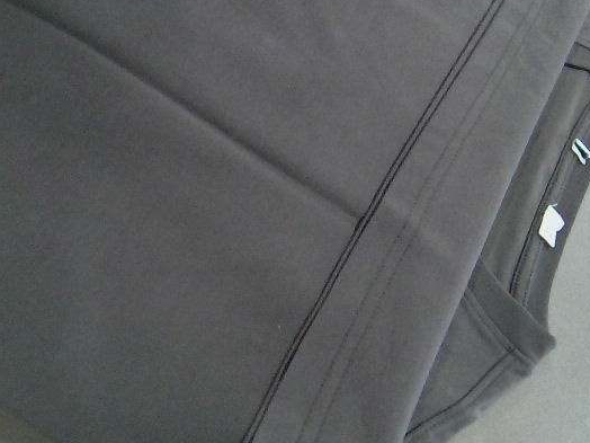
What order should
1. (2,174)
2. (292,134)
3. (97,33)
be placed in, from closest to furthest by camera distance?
1. (2,174)
2. (97,33)
3. (292,134)

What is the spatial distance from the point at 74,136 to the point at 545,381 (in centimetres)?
23.8

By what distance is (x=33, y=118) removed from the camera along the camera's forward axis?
0.18 metres

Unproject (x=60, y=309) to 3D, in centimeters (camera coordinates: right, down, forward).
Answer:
(-7.8, 2.9, 17.1)

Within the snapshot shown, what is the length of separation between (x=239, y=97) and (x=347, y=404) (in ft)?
0.43

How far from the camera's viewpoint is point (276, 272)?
0.21 metres

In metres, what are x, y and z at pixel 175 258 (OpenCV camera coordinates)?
(-0.044, 0.014, 0.190)

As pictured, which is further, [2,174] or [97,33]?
[97,33]

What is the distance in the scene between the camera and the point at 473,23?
28.4 cm

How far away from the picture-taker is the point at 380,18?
0.840 feet

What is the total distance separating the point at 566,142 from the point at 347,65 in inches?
5.55

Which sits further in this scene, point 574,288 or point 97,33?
point 574,288

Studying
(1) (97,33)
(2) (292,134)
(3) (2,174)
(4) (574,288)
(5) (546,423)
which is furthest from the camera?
(4) (574,288)

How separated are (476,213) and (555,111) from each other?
0.301 feet

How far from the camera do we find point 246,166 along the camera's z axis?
21.0 centimetres

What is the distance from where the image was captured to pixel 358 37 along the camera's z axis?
0.25 meters

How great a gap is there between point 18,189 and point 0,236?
1.7 centimetres

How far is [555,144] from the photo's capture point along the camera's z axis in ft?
0.96

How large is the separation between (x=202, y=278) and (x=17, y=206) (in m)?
0.07

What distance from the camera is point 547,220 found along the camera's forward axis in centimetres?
27.7

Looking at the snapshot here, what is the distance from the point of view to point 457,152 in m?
0.26

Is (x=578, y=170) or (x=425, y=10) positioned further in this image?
(x=578, y=170)

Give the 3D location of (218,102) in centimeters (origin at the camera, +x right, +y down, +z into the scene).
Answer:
(-3.1, -4.9, 21.0)
